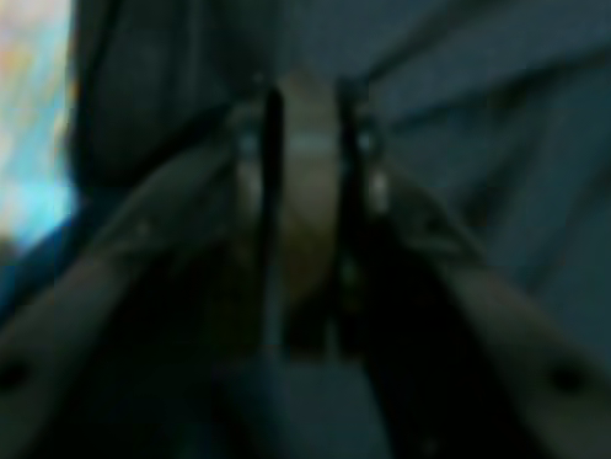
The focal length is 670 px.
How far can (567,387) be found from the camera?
0.07 metres

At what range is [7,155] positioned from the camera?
163mm

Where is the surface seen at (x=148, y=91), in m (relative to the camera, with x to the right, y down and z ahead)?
(-0.041, -0.036, 0.173)

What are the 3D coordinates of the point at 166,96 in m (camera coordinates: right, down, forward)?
(-0.037, -0.035, 0.174)

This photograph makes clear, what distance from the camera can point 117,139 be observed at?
170mm

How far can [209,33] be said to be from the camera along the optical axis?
0.586ft

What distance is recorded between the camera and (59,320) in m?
0.07

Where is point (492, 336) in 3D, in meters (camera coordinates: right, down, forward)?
(0.019, 0.011, 0.070)

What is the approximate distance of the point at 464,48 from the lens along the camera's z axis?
0.20 meters

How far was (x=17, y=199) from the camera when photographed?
0.16 m

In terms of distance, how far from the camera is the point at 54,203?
0.17m

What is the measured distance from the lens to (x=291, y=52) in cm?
18.5
